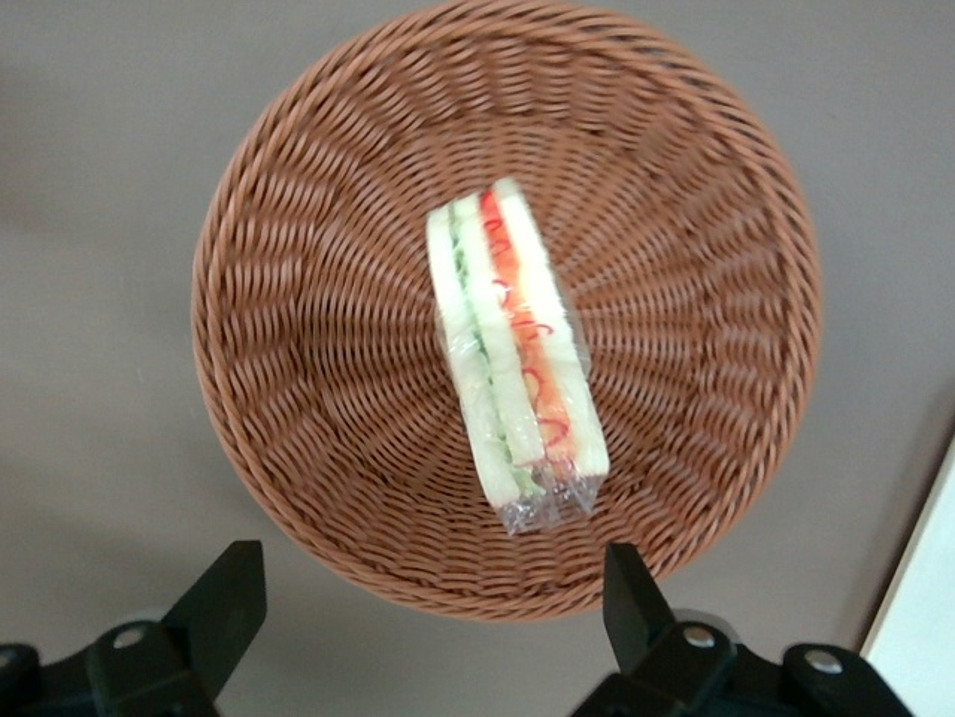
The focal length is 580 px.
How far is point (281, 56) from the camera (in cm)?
29.4
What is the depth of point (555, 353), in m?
0.225
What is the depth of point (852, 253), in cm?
31.0
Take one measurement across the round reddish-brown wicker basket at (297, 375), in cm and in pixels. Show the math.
Actual size ≈ 28.8 cm
Edge pixels: (191, 310), (819, 310)
Apparent size = 819 − 191 = 628 px
